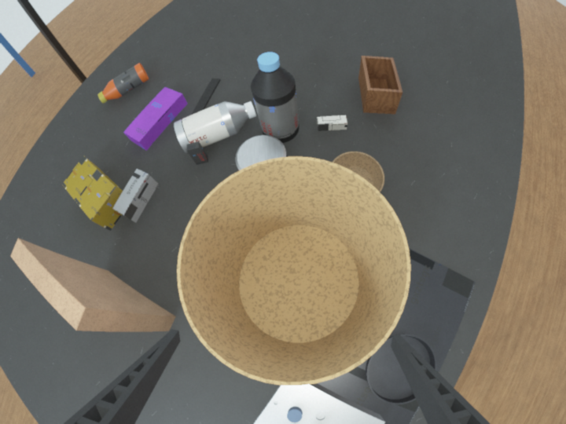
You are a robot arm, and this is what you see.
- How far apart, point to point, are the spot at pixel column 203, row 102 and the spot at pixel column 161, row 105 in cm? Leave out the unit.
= 9
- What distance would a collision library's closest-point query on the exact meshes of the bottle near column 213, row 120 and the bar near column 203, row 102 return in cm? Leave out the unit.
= 3
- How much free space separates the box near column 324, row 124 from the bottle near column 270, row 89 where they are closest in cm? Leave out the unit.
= 3
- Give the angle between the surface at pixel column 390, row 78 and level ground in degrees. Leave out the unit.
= 90
